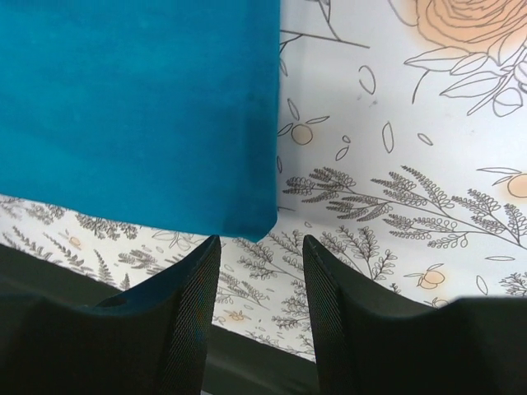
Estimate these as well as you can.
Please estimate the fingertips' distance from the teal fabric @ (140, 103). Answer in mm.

Approx. 82 mm.

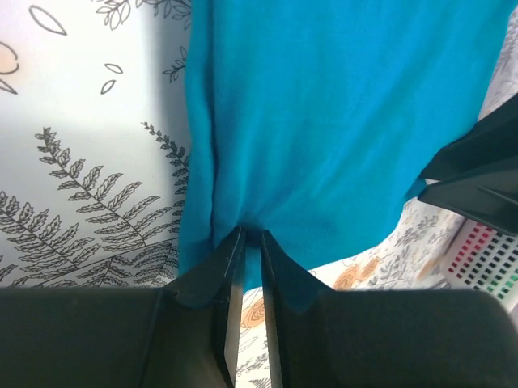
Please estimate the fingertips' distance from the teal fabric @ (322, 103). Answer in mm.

Approx. 67 mm.

